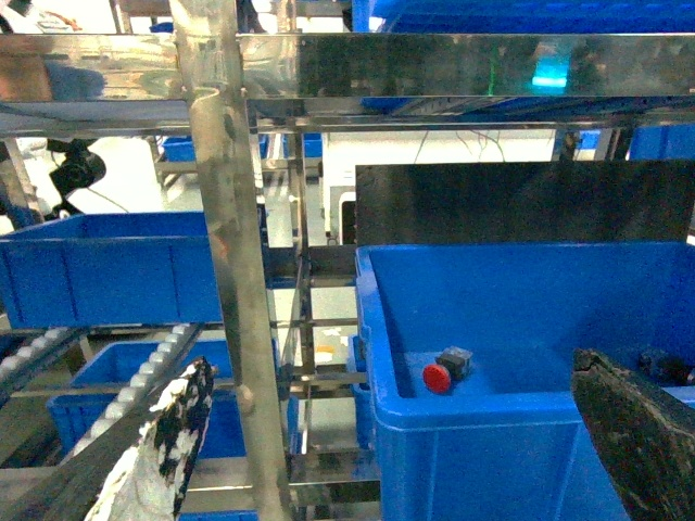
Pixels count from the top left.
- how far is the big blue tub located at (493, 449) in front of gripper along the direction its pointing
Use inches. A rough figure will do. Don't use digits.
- Five inches.
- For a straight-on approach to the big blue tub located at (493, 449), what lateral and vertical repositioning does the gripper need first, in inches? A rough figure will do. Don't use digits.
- Right: three inches / down: seven inches.
